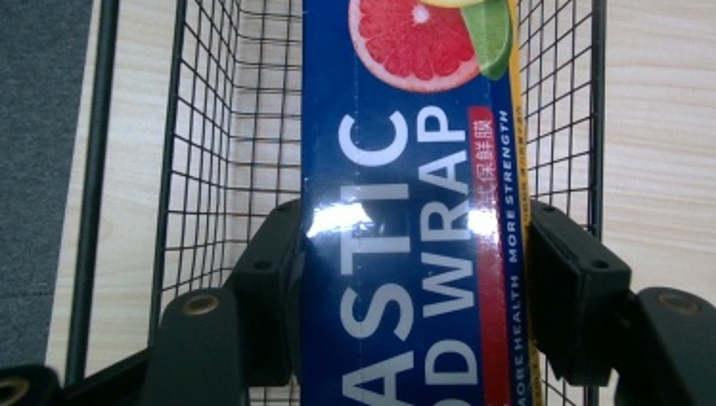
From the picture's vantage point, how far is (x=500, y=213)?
0.238 ft

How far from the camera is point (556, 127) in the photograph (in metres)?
0.225

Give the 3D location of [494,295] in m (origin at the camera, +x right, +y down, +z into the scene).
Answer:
(0.023, 0.016, 0.070)

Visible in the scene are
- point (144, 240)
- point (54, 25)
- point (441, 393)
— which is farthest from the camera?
point (54, 25)

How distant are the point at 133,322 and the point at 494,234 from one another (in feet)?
0.650

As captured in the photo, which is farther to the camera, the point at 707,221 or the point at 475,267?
the point at 707,221

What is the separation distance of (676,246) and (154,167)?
11.24 inches

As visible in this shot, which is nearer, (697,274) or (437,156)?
(437,156)

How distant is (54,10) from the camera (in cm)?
83.8

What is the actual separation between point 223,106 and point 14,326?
896 mm

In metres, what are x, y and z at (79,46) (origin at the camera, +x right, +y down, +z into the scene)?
(-0.553, -0.310, 0.838)

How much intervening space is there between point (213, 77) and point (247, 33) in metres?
0.029

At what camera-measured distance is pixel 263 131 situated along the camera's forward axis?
0.213 meters

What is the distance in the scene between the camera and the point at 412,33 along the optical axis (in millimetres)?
79

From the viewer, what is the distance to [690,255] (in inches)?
8.93

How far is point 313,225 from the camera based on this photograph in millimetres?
74

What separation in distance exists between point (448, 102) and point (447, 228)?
0.023 metres

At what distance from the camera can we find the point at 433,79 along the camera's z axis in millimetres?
77

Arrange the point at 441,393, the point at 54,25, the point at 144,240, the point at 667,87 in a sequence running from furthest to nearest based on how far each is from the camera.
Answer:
the point at 54,25 > the point at 667,87 > the point at 144,240 > the point at 441,393

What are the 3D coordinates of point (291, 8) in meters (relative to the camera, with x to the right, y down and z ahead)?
(-0.034, -0.101, 0.217)

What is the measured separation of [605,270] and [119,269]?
0.699 feet

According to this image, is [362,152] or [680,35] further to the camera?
[680,35]

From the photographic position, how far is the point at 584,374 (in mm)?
71
